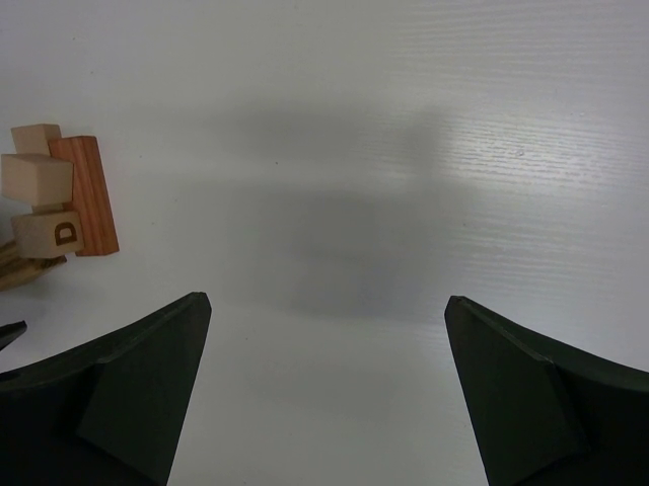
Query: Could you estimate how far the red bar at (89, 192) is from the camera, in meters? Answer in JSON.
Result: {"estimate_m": 0.293}
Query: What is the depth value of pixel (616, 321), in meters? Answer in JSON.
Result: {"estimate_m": 0.246}
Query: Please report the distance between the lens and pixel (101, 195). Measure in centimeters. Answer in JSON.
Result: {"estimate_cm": 30.0}
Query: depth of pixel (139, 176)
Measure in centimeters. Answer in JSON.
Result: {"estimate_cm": 29.5}
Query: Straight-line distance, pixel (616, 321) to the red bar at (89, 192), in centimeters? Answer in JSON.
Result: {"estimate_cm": 37.0}
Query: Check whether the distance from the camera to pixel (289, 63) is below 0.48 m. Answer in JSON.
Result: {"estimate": true}
